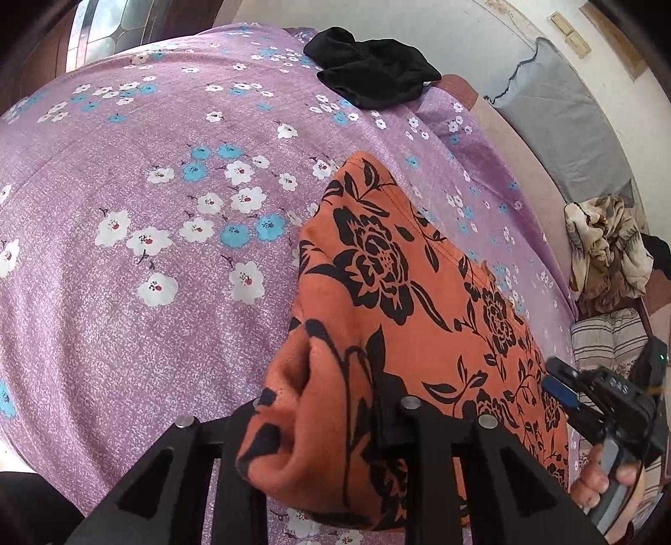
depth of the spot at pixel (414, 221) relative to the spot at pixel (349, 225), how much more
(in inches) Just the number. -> 2.5
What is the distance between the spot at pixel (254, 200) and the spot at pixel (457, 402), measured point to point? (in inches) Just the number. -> 7.7
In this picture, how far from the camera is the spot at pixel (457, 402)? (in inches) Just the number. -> 5.8
